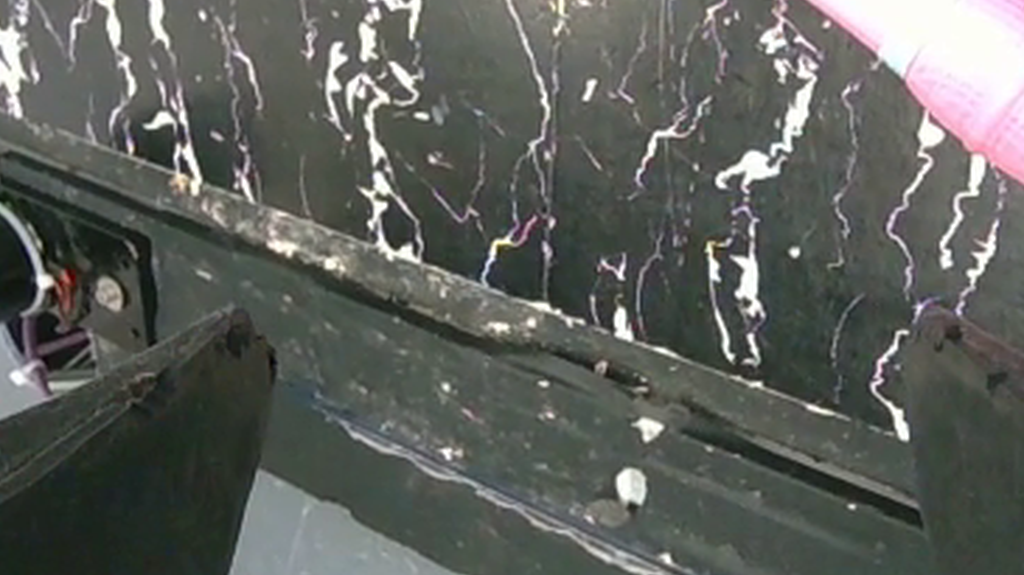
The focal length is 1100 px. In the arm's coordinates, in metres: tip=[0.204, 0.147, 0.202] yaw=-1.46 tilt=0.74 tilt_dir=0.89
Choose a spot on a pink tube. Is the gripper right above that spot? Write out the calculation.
Pink tube: at (1005, 54)
Where the gripper would land: (921, 82)
Gap right in the image ≈ 0.019 m
Gap up in the image ≈ 0.010 m
Image right, in the arm's axes = (cos(yaw), sin(yaw)) = (cos(-1.46), sin(-1.46)) = (0.111, -0.994)
Image up, in the arm's axes = (-sin(yaw), cos(yaw)) = (0.994, 0.111)
Move = gap right · image right + gap up · image up = 0.019 · (0.111, -0.994) + 0.010 · (0.994, 0.111) = (0.012, -0.018) m
New position = tip + move = (0.204, 0.147) + (0.012, -0.018) = (0.216, 0.129) m
Length of the move = √(0.012² + (-0.018)²) = 0.022 m
Lined up (within 0.02 m)? 0.022 ≥ 0.02, so no
